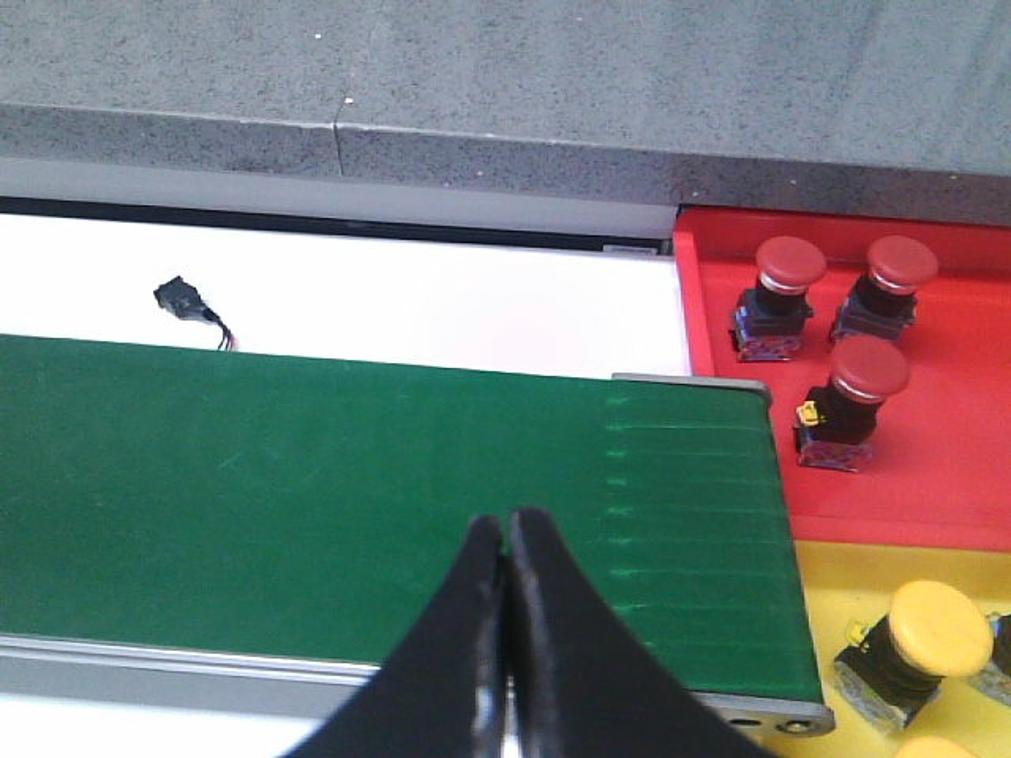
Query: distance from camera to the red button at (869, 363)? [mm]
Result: roughly 390 millimetres
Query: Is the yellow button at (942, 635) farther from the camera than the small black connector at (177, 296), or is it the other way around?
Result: the small black connector
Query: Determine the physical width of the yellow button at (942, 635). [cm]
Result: roughly 3.9 centimetres
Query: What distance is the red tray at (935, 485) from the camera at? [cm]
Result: roughly 43.2 centimetres
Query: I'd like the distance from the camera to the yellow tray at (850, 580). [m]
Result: roughly 0.387 metres
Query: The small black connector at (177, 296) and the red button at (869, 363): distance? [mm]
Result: roughly 405 millimetres
